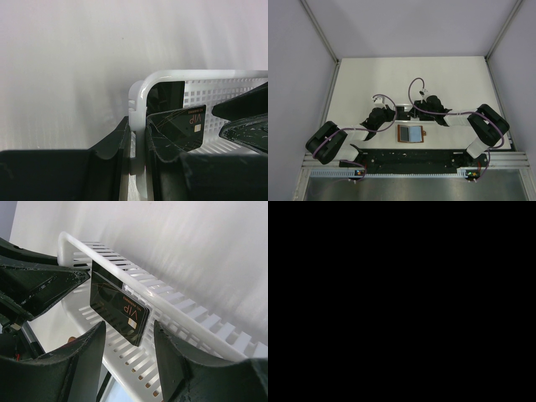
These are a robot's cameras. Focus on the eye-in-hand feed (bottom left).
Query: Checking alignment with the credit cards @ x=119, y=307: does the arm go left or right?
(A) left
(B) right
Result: A
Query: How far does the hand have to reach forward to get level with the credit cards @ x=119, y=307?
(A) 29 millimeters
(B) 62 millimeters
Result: A
